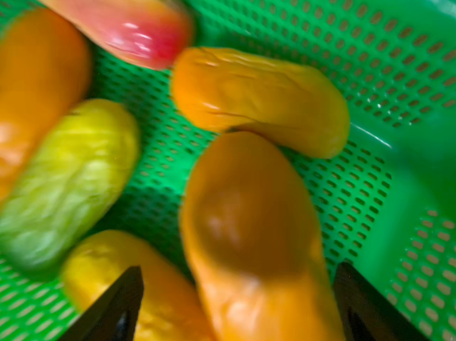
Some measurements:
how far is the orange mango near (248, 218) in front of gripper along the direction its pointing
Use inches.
About 0.9 inches
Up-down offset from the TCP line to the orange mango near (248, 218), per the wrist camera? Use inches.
0.3 inches up
